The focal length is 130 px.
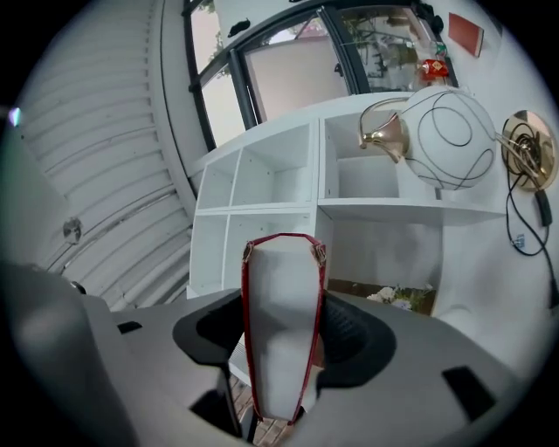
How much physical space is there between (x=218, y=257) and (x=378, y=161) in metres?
0.990

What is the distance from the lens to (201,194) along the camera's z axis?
666mm

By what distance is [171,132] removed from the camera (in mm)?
1050

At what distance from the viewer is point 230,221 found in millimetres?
483

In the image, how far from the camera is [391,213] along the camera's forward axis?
0.906 feet

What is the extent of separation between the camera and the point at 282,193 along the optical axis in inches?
26.80

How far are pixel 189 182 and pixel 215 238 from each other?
3.615 feet

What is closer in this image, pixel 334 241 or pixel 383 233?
pixel 383 233

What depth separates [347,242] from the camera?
83.9 centimetres

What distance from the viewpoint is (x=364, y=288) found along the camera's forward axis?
832 mm

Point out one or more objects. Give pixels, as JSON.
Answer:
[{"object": "wire globe", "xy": [454, 140]}, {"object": "brass lamp", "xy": [384, 130]}]

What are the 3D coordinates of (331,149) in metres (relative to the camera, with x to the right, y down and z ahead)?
(0.164, -0.243, 0.387)

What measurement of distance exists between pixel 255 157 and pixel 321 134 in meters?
0.349

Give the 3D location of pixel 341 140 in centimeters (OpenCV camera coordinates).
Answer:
(21.7, -30.0, 40.5)

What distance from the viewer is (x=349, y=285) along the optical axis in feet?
2.965

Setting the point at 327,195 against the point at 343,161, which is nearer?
the point at 327,195

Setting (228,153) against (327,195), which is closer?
(327,195)

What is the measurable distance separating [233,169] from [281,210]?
1.760 ft
